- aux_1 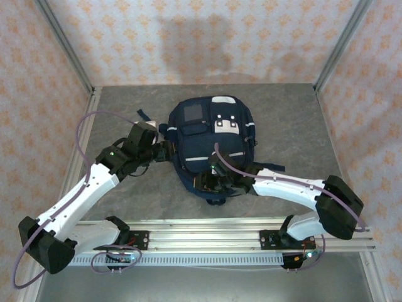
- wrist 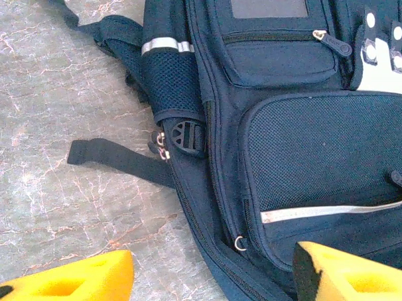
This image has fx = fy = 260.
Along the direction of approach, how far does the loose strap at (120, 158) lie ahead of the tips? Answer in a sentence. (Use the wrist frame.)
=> Measured along the approach axis, the fingertips are short of the loose strap at (120, 158) by 182 mm.
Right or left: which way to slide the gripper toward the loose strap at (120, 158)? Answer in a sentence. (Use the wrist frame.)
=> To center on the loose strap at (120, 158), the arm must translate left.
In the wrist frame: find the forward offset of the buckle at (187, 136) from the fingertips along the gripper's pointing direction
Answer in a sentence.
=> Along the gripper's pointing direction, the buckle at (187, 136) lies ahead of the fingertips by 147 mm.
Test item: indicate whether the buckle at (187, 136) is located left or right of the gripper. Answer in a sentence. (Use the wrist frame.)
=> The side of the gripper that the buckle at (187, 136) is on is the left.
